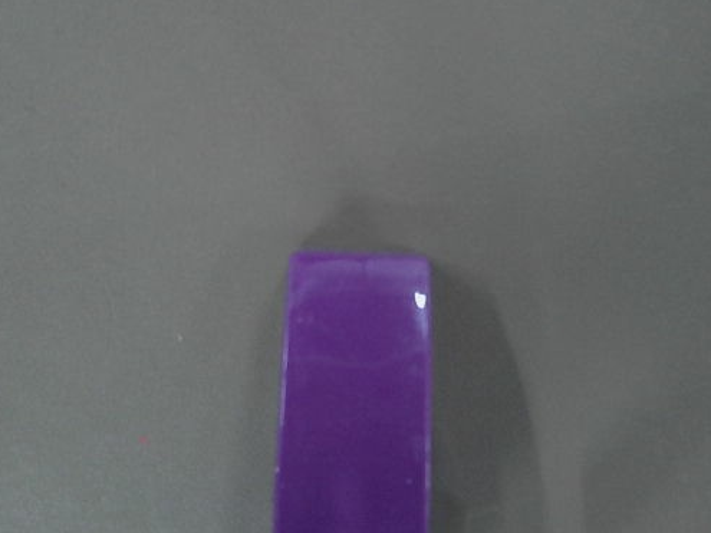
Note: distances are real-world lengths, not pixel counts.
Operator: Compute the norm of the vector from the spot at (520, 28) to the spot at (609, 510).
Robot: 5 inches
Operator: Estimate how far from the lens the spot at (609, 510) is.
Robot: 7 inches
Operator: I want to know how far the spot at (520, 28) is from the camera.
Robot: 6 inches
Operator: Give me the range from the camera to the spot at (121, 372).
Robot: 7 inches
Operator: Say the depth of the spot at (335, 397).
Robot: 6 inches
Operator: depth from camera for the spot at (6, 0)
Robot: 6 inches
